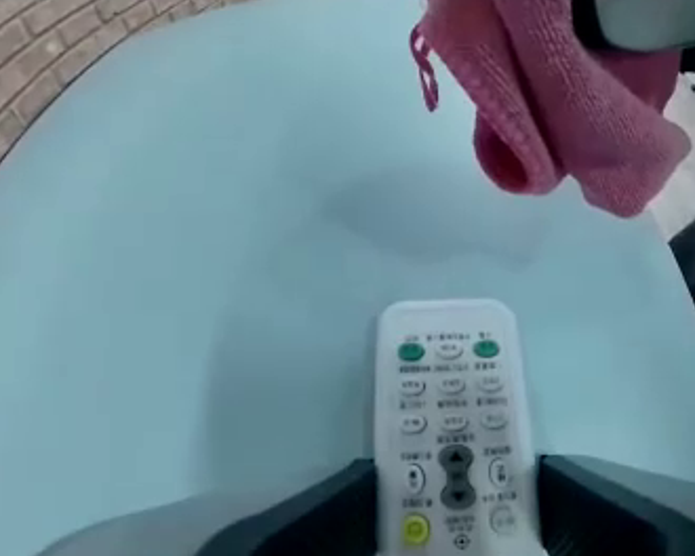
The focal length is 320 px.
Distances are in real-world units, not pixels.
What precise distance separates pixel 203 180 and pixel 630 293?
0.823 ft

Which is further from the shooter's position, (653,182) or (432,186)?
(432,186)

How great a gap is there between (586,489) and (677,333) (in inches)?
4.25

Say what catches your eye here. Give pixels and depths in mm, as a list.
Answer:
- cloth [521, 51]: 58 mm
- white remote control [453, 405]: 87 mm

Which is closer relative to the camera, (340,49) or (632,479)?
(632,479)

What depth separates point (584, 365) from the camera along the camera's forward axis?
0.10 meters

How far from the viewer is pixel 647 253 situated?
115mm

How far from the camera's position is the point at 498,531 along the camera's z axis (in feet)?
0.21

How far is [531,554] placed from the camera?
59 mm

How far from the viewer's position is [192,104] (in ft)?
0.91

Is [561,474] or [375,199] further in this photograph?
[375,199]

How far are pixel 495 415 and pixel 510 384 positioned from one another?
0.01m

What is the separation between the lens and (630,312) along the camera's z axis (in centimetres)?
10.3

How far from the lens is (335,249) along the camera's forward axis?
0.499 ft

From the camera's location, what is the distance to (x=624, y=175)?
0.227ft

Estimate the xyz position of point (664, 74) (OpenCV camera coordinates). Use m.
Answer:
(0.084, -0.064, 0.053)

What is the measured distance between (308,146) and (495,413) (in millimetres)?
185

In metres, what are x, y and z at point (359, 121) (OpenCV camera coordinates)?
(0.004, -0.105, 0.207)
